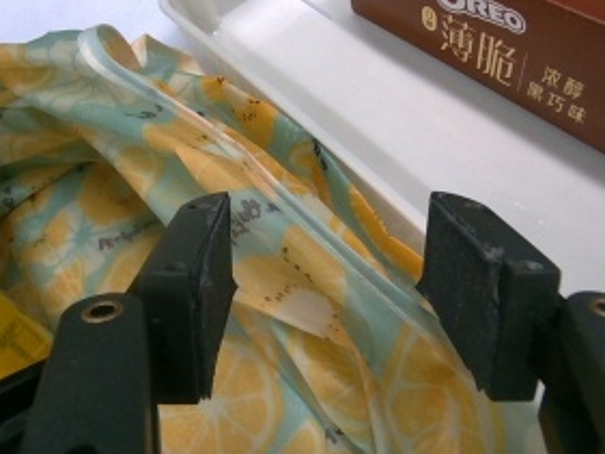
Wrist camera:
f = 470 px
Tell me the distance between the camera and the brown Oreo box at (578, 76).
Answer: Approx. 16.3 cm
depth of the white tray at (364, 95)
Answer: Approx. 22.1 cm
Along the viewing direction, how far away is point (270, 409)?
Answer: Approx. 16.6 cm
